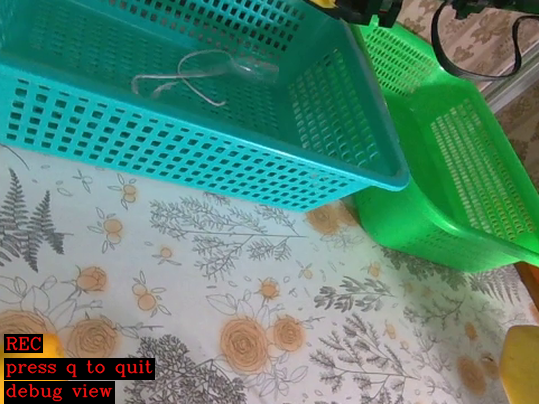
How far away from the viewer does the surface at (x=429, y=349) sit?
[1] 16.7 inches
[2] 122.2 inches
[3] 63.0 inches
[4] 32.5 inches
1
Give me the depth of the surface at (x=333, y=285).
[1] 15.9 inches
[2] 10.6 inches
1
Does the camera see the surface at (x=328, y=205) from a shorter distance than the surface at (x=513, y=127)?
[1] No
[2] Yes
2
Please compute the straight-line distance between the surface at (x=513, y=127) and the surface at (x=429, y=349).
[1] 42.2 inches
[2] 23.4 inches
2
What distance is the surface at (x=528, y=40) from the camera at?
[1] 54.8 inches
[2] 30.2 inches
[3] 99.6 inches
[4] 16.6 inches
2
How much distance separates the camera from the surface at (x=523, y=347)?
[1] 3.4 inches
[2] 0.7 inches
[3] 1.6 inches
1
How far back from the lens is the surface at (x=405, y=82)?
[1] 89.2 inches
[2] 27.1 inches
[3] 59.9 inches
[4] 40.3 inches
2
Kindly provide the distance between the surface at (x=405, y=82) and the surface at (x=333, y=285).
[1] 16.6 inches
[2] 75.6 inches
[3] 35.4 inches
1
